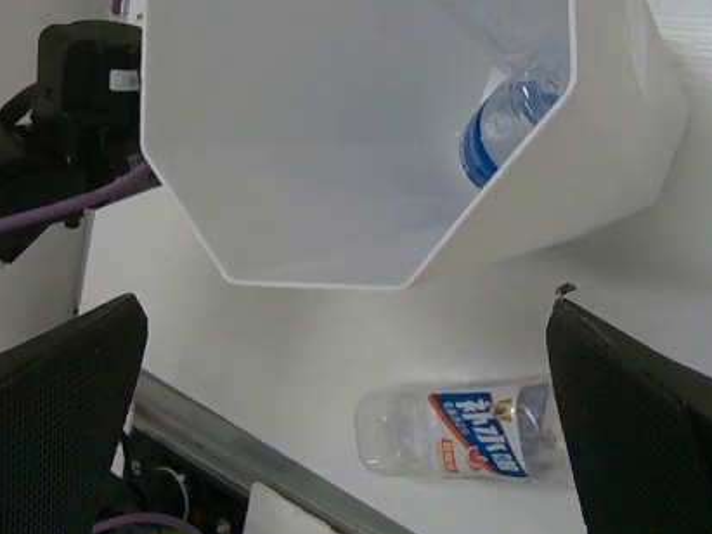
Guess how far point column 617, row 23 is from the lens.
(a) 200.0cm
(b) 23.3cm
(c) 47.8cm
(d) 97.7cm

(b) 23.3cm

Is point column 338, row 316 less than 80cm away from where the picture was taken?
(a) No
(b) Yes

(b) Yes

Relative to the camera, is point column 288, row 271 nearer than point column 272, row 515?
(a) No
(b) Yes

(b) Yes

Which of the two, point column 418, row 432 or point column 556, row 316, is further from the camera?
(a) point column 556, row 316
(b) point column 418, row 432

(b) point column 418, row 432

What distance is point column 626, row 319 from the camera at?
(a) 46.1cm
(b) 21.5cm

(a) 46.1cm

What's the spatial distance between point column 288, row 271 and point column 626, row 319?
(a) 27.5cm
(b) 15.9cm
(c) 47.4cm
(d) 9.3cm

(a) 27.5cm

